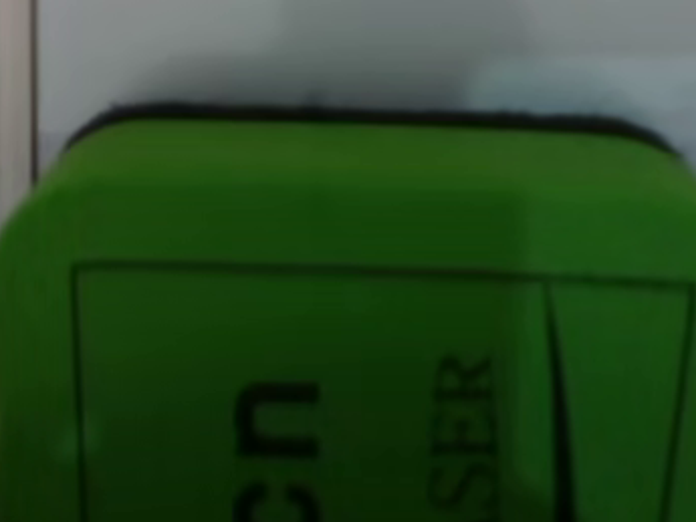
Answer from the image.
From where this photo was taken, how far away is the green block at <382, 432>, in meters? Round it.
Approximately 0.10 meters.

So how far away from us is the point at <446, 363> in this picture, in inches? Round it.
Approximately 4 inches.

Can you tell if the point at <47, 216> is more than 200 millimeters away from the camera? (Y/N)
N.

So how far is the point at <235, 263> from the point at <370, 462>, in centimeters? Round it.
Approximately 2 centimeters.

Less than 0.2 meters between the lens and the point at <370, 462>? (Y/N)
Y.

